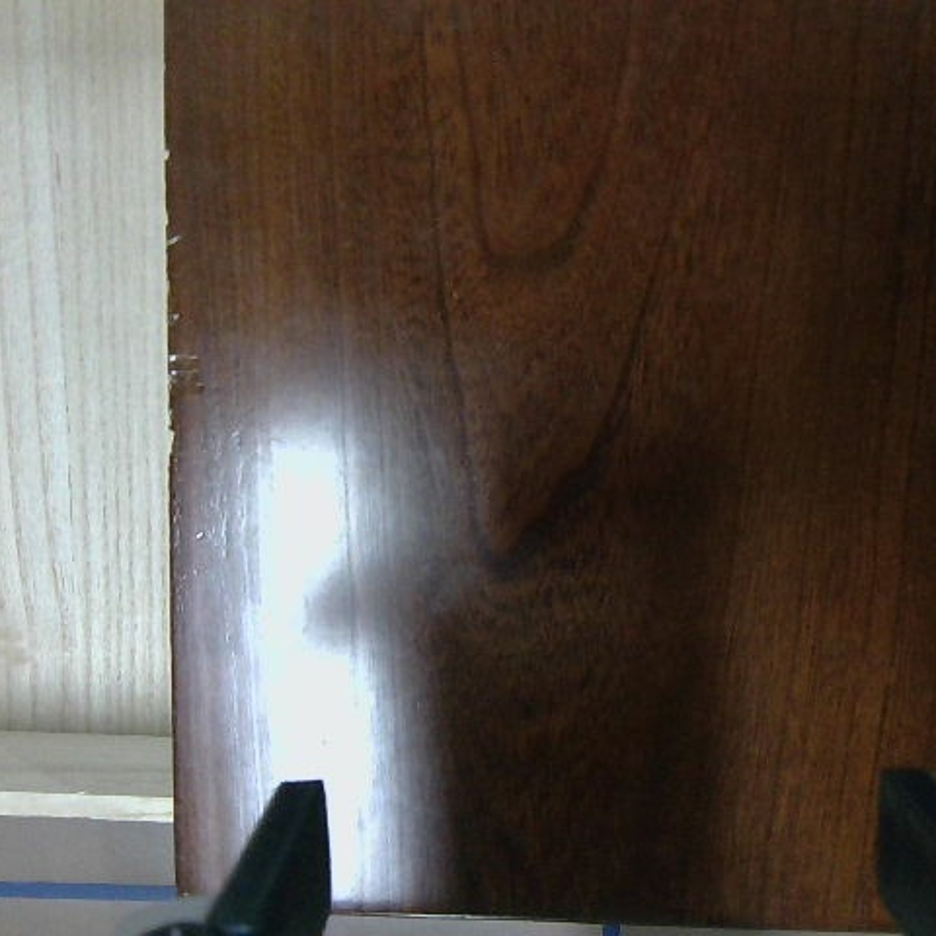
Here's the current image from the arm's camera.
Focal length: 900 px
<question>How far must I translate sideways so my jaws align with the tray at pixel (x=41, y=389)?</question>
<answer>0.268 m to the left.</answer>
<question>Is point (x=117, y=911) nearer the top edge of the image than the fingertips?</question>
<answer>No.</answer>
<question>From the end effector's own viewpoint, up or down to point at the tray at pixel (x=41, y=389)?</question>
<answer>Up.</answer>
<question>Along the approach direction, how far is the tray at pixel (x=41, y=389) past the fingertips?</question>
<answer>Around 0.324 m.</answer>
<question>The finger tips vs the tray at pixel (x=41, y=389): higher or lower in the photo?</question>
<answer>Lower.</answer>
